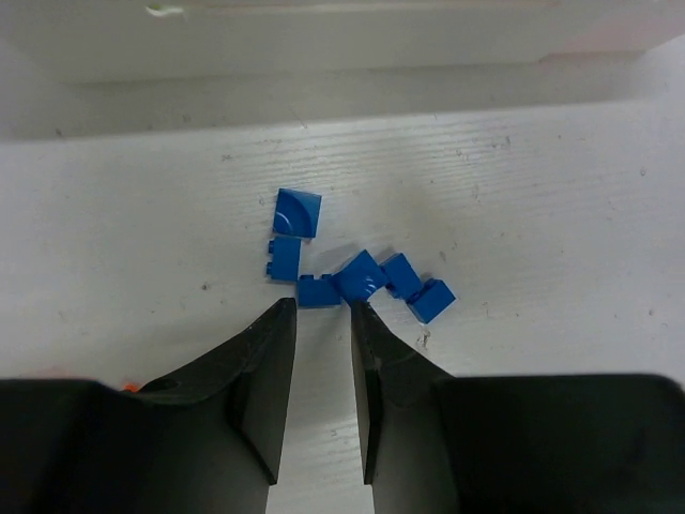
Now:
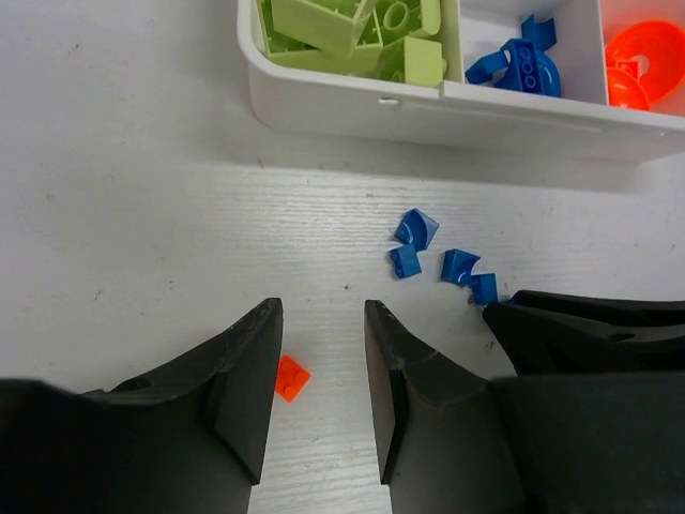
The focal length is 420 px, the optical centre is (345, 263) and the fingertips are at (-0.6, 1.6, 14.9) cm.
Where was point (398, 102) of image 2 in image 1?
[183, 10]
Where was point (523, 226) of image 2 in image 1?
[466, 171]
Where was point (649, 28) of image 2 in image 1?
out of view
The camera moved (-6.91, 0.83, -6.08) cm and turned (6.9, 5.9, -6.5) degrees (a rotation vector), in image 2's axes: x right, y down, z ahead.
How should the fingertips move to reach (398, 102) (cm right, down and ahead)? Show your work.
Same point in image 1: (183, 10)
Lens distortion: small
Without the rotation = (183, 10) rotated by (-6.9, -5.9, 6.5) degrees = (171, 48)
Shift in x = 171 − 398 = -227 px
Pixels from centre = 171 − 345 = -174 px
Depth = (focal length × move right − pixels from centre × move ahead) / shift = (420 × (-6.91) − (-174) × (-6.08)) / (-227) = (-2902.2 − 1057.92) / (-227) = -3960.12 / (-227) = 17.4 cm
Right of the camera = (x − centre x) × depth / focal length = (398 − 345) × 17.4 / 420 = 2.2 cm
Down from the camera = (y − centre y) × depth / focal length = (102 − 263) × 17.4 / 420 = -6.7 cm
Offset = (right, down, depth) − fingertips = (2.2, -6.7, 17.4) − (-0.6, 1.6, 14.9) = (2.8, -8.3, 2.5) cm
If I closed now, would that point be between the fingertips? no
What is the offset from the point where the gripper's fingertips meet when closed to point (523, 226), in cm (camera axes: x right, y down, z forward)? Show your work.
Same point in image 1: (466, 171)
Lens distortion: small
Without the rotation = (466, 171) rotated by (-6.9, -5.9, 6.5) degrees = (425, 236)
Shift in x = 425 − 523 = -98 px
Pixels from centre = 425 − 345 = 80 px
Depth = (focal length × move right − pixels from centre × move ahead) / shift = (420 × (-6.91) − 80 × (-6.08)) / (-98) = (-2902.2 − (-486.4)) / (-98) = -2415.8 / (-98) = 24.7 cm
Right of the camera = (x − centre x) × depth / focal length = (523 − 345) × 24.7 / 420 = 10.5 cm
Down from the camera = (y − centre y) × depth / focal length = (226 − 263) × 24.7 / 420 = -2.2 cm
Offset = (right, down, depth) − fingertips = (10.5, -2.2, 24.7) − (-0.6, 1.6, 14.9) = (11.1, -3.8, 9.8) cm
If I closed now, would that point be between the fingertips? no
